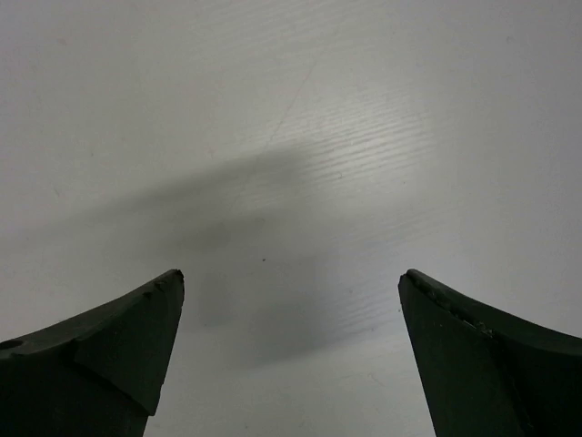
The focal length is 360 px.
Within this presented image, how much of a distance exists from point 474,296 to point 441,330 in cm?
16.4

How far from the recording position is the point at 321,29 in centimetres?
22.1

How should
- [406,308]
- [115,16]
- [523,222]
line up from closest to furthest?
1. [406,308]
2. [115,16]
3. [523,222]

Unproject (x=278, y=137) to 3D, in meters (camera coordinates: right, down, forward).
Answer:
(-0.006, -0.054, 0.229)

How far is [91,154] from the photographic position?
0.229 meters

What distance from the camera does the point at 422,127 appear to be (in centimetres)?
23.1

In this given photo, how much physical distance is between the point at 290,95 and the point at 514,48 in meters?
0.149

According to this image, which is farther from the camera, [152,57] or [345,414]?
[345,414]

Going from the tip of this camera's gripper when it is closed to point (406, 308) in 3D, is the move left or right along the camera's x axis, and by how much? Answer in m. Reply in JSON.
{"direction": "right", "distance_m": 0.048}

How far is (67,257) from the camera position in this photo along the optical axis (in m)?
0.238

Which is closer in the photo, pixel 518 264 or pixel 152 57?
pixel 152 57

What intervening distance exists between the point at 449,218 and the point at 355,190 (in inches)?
2.67

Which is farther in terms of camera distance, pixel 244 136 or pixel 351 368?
pixel 351 368

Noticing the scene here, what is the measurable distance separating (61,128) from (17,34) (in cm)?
6.0

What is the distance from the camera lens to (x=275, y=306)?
0.244m

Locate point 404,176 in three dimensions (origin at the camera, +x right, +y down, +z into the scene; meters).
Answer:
(0.076, -0.030, 0.234)

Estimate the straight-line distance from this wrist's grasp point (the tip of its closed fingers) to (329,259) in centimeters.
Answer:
9.7

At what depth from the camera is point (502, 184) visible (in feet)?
0.775

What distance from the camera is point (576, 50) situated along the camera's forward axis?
0.745 ft

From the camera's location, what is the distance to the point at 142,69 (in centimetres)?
22.2

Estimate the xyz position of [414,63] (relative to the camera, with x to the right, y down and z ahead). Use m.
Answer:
(0.081, -0.101, 0.225)

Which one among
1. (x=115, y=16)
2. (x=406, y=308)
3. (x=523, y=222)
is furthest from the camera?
(x=523, y=222)

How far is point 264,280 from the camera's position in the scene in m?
0.242

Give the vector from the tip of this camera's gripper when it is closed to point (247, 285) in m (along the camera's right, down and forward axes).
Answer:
(-0.026, 0.020, 0.093)

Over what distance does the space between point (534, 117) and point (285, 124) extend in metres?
0.166

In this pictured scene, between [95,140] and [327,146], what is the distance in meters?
0.148

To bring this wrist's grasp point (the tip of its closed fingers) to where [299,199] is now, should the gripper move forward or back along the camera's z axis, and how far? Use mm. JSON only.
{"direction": "forward", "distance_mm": 86}
